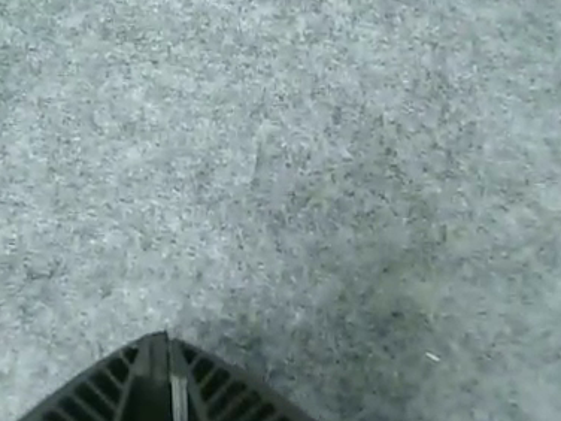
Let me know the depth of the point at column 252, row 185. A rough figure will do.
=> 19 centimetres
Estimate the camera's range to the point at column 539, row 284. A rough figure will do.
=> 20 centimetres
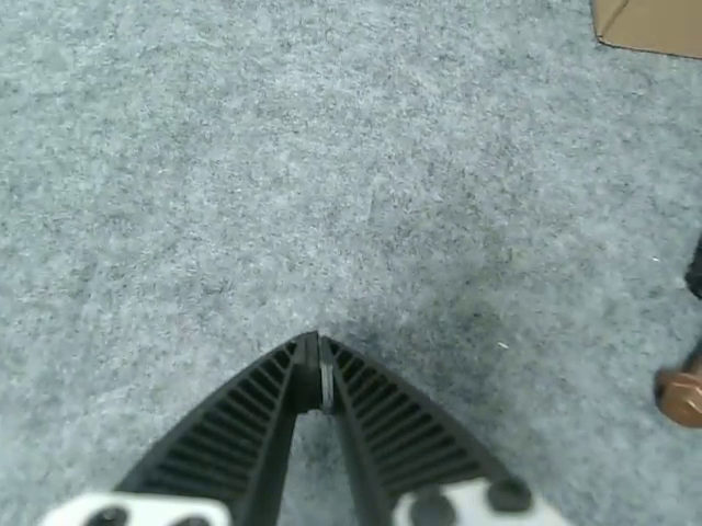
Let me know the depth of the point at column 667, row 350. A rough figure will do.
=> 19 centimetres
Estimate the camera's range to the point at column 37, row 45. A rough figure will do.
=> 21 centimetres
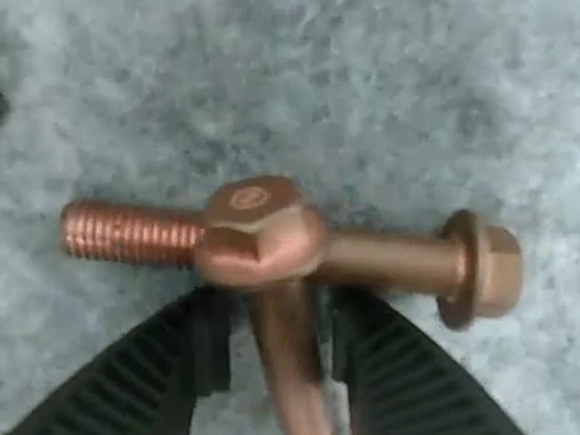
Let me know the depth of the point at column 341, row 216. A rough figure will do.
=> 12 centimetres
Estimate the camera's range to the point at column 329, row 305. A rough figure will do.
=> 12 centimetres
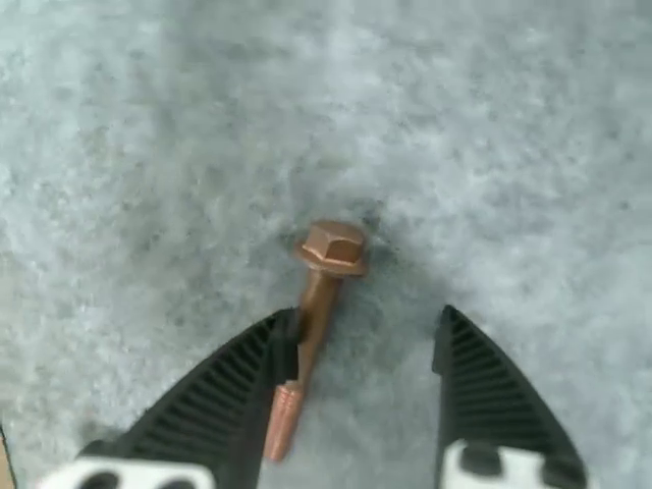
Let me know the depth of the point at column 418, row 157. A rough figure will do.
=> 12 centimetres
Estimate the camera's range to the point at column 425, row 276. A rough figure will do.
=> 12 centimetres
